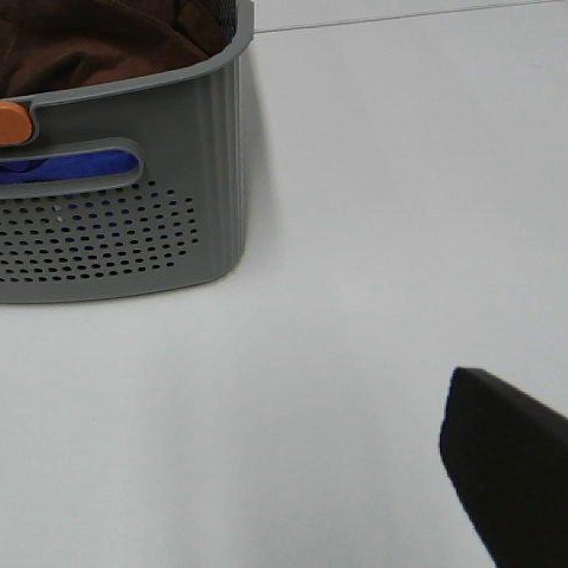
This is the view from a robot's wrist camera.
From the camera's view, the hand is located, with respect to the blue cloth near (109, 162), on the right.
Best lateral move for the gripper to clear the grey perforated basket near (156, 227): right.
